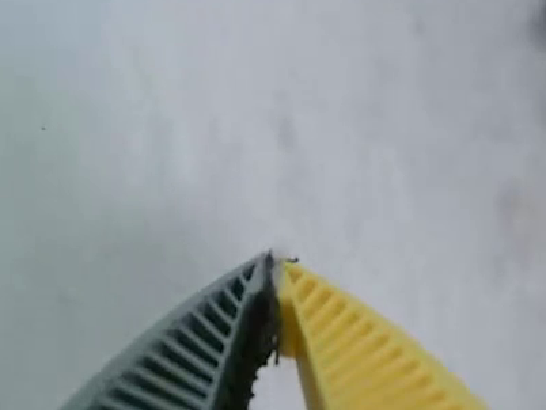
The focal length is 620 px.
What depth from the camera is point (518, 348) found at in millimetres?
161

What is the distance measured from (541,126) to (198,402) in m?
0.13

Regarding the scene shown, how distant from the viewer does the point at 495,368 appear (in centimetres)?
16.1

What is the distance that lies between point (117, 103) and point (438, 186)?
10.1cm

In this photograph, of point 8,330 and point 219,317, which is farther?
point 8,330

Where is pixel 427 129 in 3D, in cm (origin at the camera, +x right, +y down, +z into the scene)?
(4.4, -2.2, 17.5)

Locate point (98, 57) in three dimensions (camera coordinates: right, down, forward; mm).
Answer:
(-55, -47, 196)

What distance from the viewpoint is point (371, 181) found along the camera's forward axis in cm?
17.5

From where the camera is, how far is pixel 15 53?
20.2 cm

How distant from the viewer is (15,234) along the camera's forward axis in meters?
0.19

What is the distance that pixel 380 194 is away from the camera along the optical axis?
0.570 ft

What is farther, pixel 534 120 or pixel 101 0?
pixel 101 0

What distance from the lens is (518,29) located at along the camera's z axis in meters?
0.17

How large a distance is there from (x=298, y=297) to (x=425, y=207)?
0.07 metres

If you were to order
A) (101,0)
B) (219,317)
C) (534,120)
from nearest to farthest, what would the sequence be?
(219,317)
(534,120)
(101,0)

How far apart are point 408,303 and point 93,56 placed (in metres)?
0.12

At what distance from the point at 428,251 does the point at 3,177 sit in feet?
0.43

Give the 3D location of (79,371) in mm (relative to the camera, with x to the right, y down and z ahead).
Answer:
(-54, 47, 180)

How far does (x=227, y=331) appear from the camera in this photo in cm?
10.8

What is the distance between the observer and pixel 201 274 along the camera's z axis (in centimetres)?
17.9

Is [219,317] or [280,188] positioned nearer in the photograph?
[219,317]

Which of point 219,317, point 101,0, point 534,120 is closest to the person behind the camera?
point 219,317

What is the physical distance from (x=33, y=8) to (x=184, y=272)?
10.1 cm
